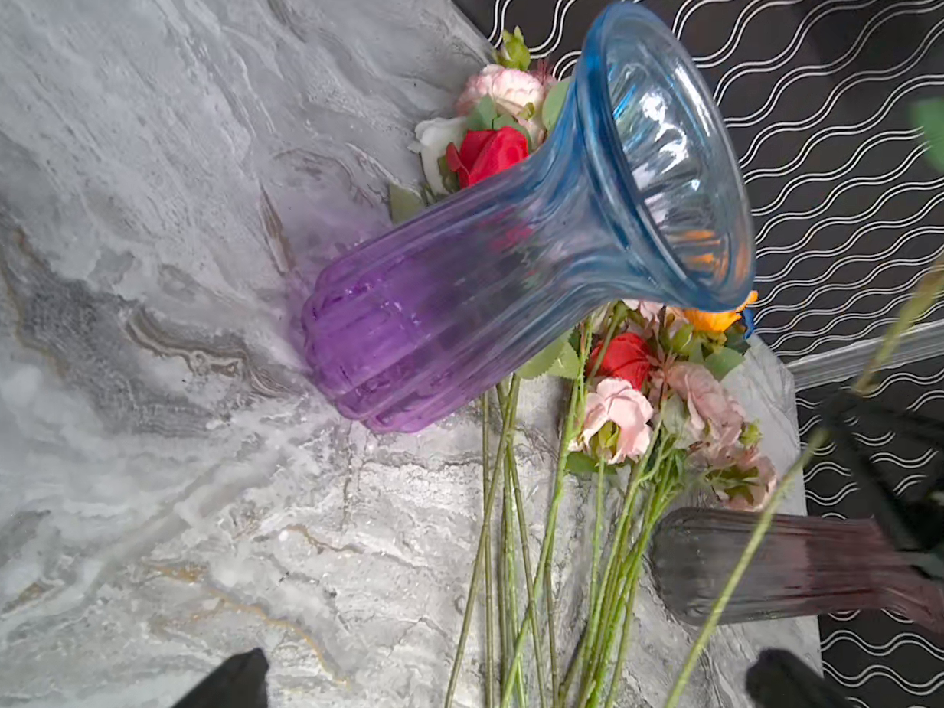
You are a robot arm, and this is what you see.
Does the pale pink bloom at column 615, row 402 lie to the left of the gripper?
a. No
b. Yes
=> a
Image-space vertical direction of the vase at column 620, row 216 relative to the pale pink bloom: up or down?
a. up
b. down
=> a
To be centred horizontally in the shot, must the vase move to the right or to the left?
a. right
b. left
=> b
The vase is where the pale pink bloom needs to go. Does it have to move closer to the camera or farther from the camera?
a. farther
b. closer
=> b
